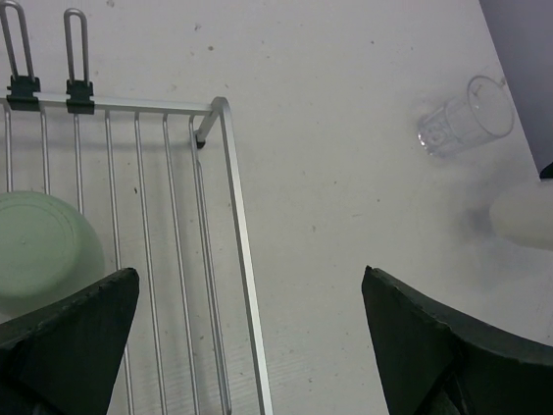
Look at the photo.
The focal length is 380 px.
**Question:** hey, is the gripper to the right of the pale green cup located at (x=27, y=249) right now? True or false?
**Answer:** True.

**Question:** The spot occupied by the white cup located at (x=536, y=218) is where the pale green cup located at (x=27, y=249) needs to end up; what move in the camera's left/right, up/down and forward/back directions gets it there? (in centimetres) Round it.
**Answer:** right by 41, up by 3 and forward by 23

